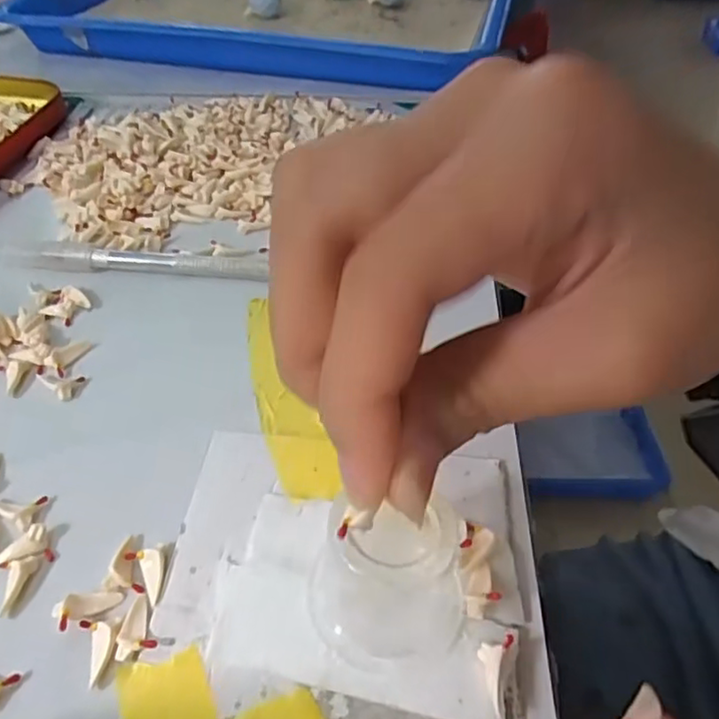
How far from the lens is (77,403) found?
205mm

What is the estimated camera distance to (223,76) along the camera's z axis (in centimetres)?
39.1

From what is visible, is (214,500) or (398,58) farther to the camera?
(398,58)

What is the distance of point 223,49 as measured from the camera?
0.36 m

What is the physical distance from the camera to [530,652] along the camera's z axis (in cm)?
15.6

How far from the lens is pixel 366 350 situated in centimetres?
10.4

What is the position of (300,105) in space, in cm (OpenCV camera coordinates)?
(-3.4, -14.5, 34.3)

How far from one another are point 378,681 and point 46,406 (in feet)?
0.45

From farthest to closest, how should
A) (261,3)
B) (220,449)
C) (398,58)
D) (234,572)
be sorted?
(261,3)
(398,58)
(220,449)
(234,572)

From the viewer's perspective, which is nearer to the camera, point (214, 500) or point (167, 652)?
point (167, 652)

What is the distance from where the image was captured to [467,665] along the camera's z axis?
14.9 cm

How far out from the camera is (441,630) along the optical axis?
154 mm

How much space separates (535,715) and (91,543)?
0.400ft

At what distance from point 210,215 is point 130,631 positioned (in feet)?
0.60

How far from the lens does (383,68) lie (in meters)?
0.35

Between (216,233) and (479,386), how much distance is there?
0.18 meters

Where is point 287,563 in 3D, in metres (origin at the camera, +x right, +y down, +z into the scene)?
(-0.019, 0.053, 0.163)

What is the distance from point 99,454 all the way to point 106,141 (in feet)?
0.64

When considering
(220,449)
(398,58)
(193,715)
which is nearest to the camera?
(193,715)

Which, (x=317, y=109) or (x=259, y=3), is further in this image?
(x=259, y=3)

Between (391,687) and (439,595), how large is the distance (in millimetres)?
25

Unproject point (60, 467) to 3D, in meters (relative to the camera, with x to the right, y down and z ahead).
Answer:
(-0.093, 0.033, 0.189)

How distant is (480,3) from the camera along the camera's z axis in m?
0.45
